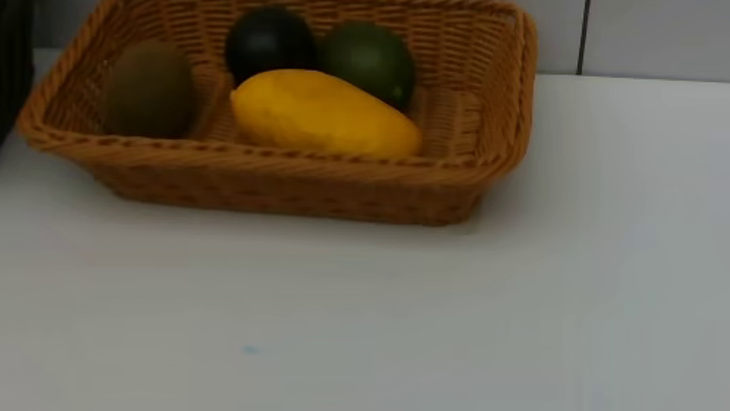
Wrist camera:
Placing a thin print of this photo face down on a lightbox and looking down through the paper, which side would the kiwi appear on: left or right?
right

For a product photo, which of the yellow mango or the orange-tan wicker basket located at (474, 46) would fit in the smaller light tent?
the yellow mango

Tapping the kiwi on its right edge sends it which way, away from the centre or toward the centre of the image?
away from the centre

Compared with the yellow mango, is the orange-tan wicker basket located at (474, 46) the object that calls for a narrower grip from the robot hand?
no

